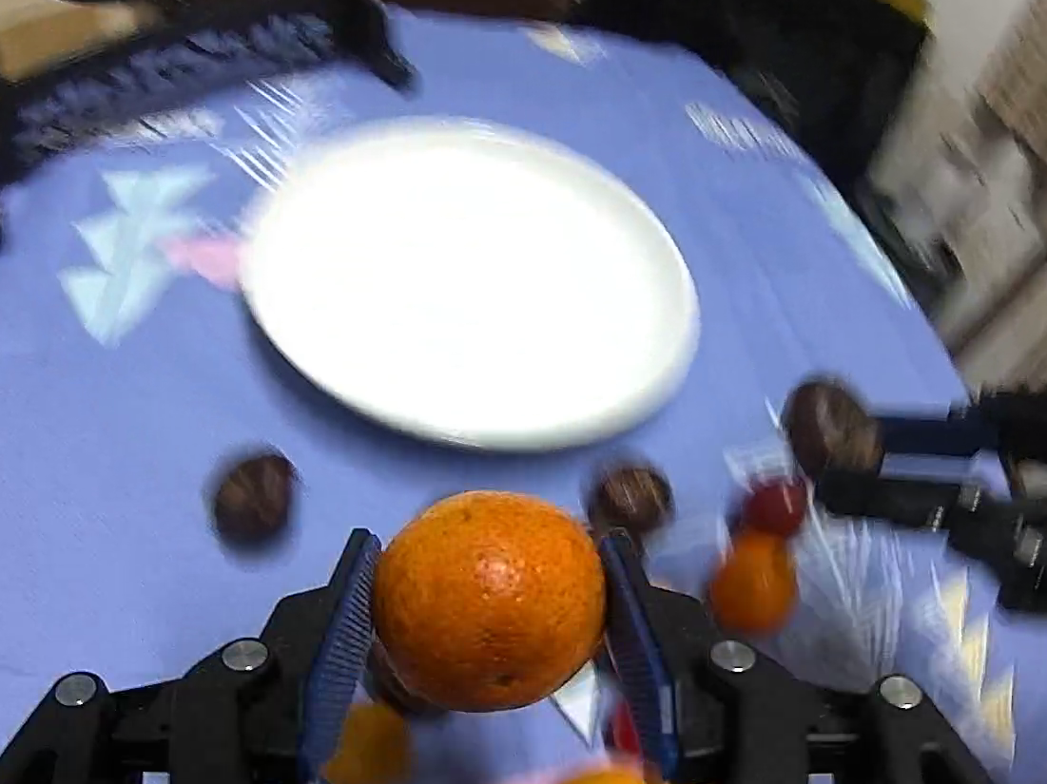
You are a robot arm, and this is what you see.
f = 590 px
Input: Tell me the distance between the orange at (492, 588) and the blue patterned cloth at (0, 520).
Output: Close to 10.6 inches.
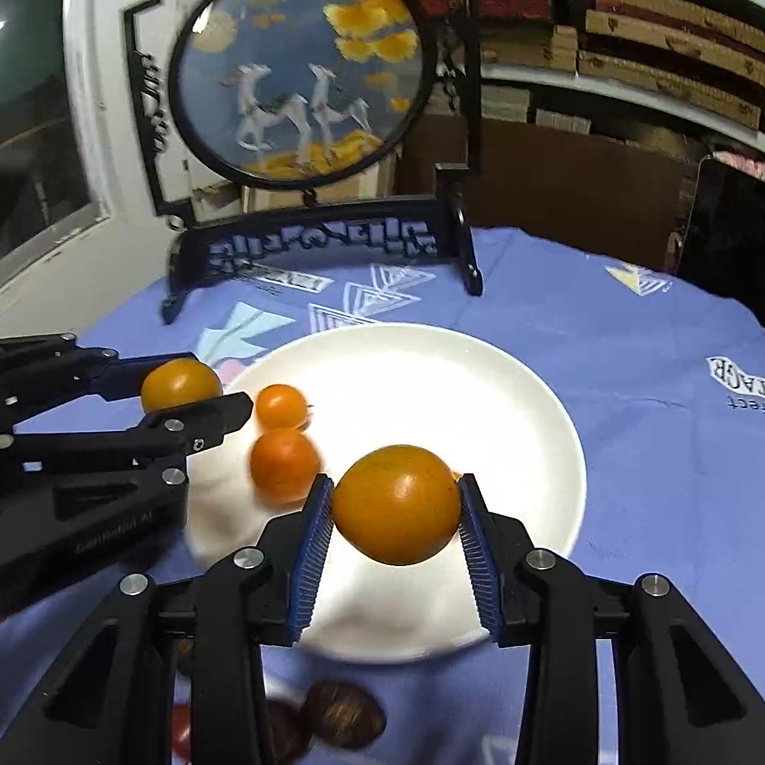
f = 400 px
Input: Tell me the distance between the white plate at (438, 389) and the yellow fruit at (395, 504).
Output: Close to 8.4 inches.
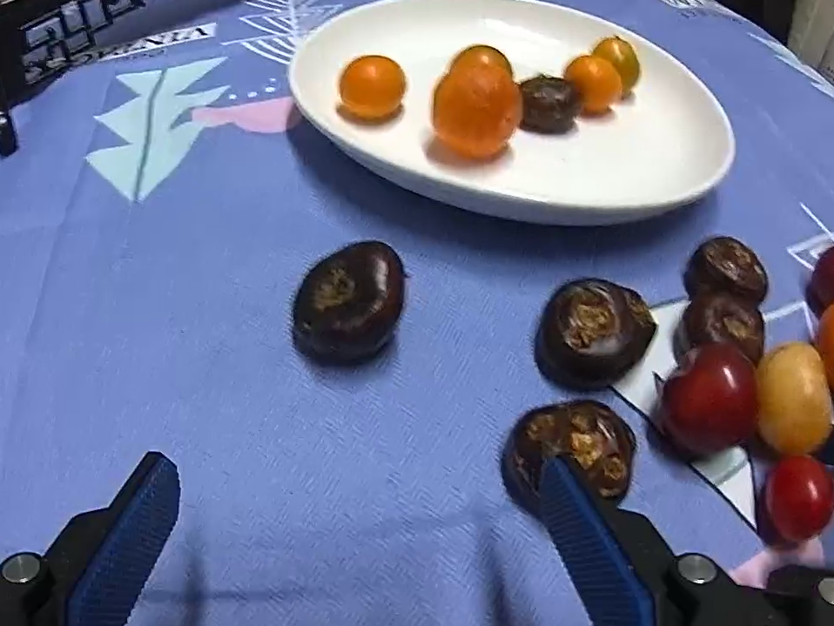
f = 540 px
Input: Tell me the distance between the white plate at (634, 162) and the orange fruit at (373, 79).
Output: Close to 5.8 inches.
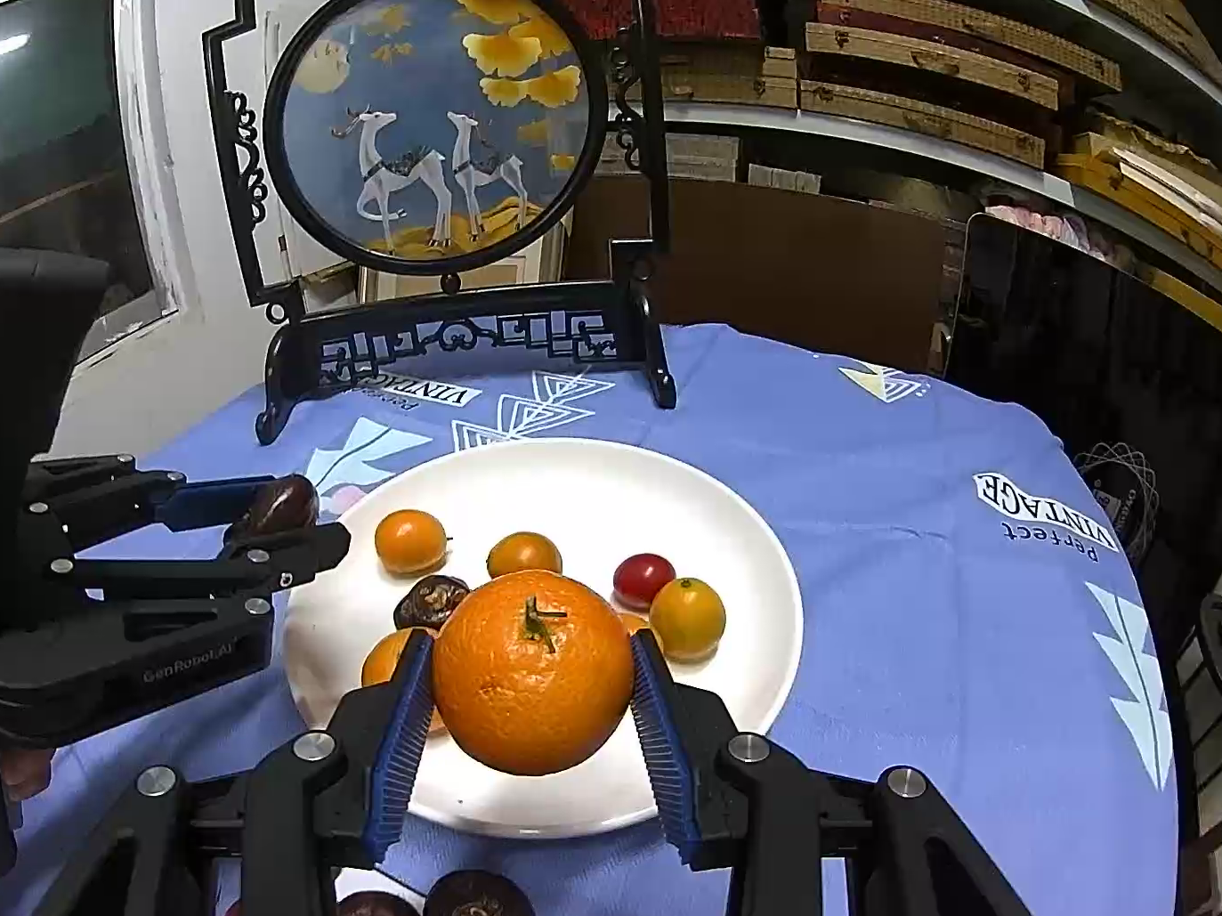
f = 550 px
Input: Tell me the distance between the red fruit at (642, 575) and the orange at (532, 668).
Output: Close to 6.9 inches.
